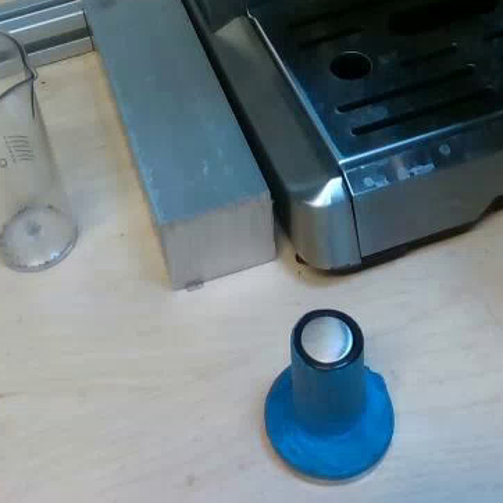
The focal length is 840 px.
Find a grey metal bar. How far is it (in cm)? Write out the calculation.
Location: (156, 72)
Edge pixels: (103, 63), (196, 33)
Apparent span = √((196 - 103)² + (63 - 33)²) = 98 px
Actual span ≈ 4.9 cm
Distance from the camera = focal length · actual span / apparent span = 840 · 4.9 / 98 = 42.0 cm
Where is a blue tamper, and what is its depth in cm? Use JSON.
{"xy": [330, 399], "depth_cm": 29.8}
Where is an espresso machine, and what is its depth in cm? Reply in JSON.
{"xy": [434, 45], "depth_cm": 39.4}
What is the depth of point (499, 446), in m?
0.327
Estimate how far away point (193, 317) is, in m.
0.381
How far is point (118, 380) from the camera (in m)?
0.365
